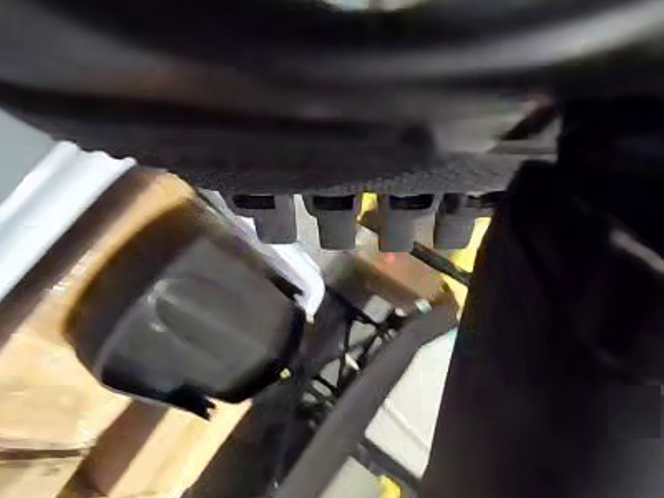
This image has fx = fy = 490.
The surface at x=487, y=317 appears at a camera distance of 6 cm.
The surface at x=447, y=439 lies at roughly 7 cm from the camera.
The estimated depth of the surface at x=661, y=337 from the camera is 4 cm.
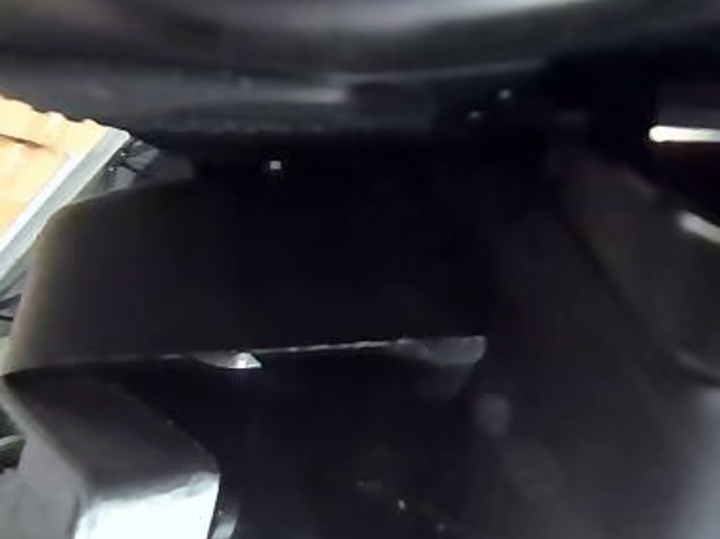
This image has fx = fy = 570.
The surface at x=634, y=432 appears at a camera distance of 7 cm.
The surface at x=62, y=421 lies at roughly 9 cm from the camera.
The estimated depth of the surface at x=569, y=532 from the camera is 8 cm.
